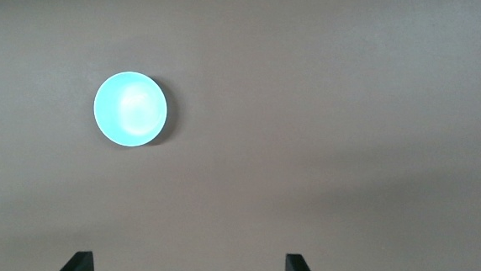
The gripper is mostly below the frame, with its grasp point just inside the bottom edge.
To point the jaws dead-on at the blue bowl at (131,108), how much should they move horizontally and vertically in the gripper's own frame? Roughly is fine.
=> Left 0.13m / up 0.07m
Work out how far the blue bowl is from the camera's viewpoint. Roughly is fine.
=> 0.56m
